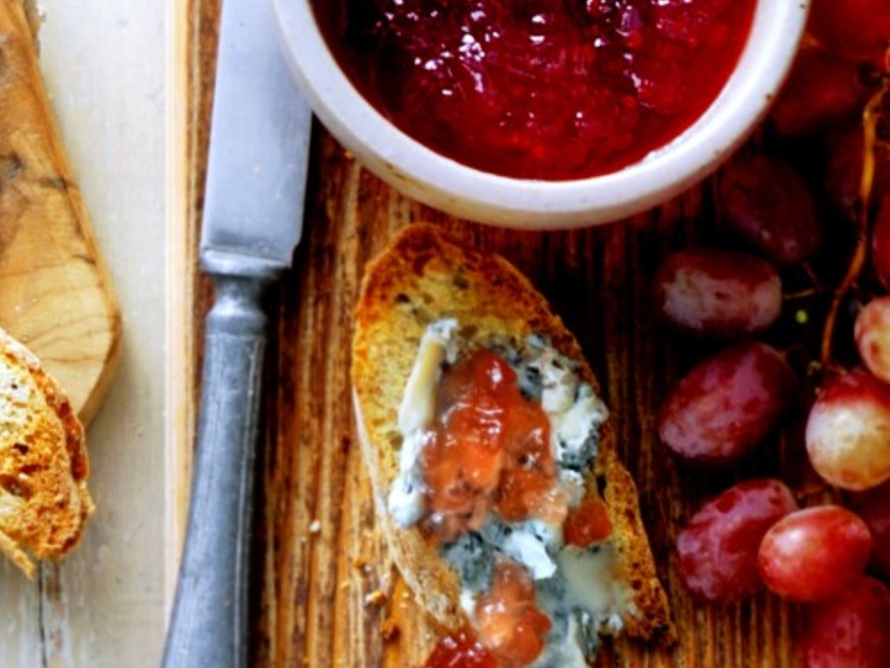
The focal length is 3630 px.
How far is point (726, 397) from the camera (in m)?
0.719
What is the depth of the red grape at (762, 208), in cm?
72.3
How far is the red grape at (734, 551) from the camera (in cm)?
71.5
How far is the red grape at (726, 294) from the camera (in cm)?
71.8
